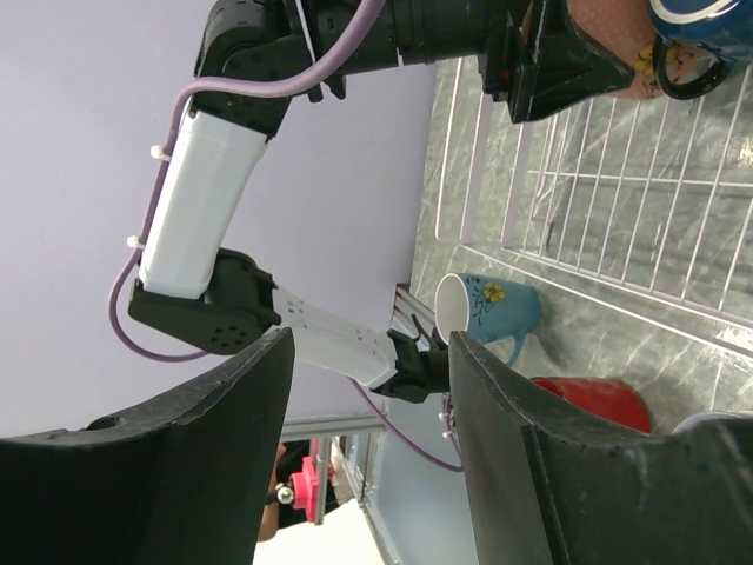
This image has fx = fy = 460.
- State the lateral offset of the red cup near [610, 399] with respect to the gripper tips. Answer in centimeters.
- 20 cm right.
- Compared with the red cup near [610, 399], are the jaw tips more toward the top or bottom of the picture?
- Top.
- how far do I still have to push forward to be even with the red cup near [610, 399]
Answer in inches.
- 4 in.
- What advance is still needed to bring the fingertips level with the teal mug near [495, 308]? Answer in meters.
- 0.22 m.
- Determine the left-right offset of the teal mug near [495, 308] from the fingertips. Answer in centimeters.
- 12 cm right.
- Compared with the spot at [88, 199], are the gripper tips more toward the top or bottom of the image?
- Bottom.
